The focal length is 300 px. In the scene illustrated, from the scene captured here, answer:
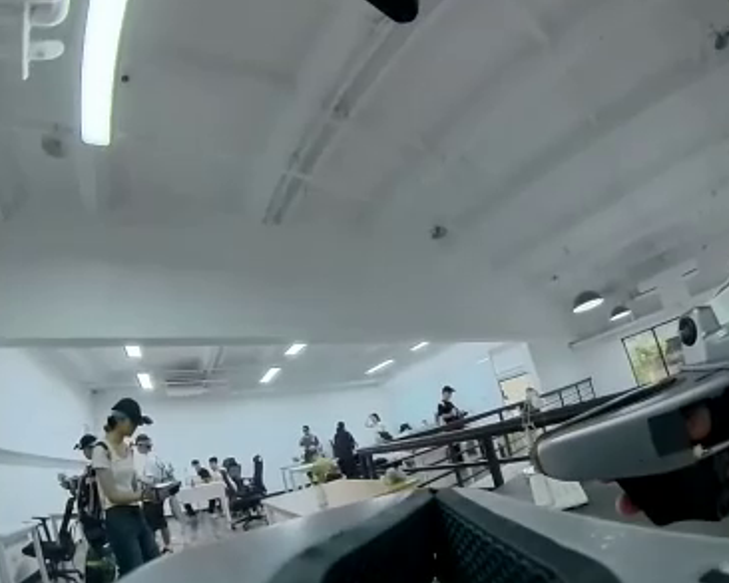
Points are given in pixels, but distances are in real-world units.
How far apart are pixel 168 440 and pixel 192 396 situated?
1.005 meters

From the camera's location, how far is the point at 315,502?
1793 mm

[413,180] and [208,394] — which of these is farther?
[208,394]

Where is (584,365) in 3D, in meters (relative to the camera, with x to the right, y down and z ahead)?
(4.867, 1.528, 5.419)

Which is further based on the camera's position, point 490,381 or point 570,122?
point 490,381

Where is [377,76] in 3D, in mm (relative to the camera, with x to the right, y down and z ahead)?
(36, -1643, 2133)

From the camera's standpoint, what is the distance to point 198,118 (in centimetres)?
215.9

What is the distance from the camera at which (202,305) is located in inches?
102.23

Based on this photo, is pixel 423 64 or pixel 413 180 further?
pixel 413 180

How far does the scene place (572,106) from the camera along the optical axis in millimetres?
2548

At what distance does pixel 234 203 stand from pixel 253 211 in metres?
0.231

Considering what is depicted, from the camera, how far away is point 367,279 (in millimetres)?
3742

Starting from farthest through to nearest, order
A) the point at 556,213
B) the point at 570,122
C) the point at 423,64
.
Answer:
1. the point at 556,213
2. the point at 570,122
3. the point at 423,64

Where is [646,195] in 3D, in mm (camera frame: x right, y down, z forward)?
(4506, -1836, 3653)

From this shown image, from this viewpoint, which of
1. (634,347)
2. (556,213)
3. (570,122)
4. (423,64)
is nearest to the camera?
(423,64)

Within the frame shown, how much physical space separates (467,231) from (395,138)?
203.9cm

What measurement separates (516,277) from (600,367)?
2827 millimetres

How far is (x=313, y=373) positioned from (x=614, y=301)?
7013 millimetres

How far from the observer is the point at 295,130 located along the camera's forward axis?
8.090 ft

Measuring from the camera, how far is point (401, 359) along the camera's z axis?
590.6cm

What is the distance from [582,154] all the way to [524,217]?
51.25 inches

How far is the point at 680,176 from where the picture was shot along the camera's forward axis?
315.5 centimetres

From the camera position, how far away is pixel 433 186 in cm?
349.9
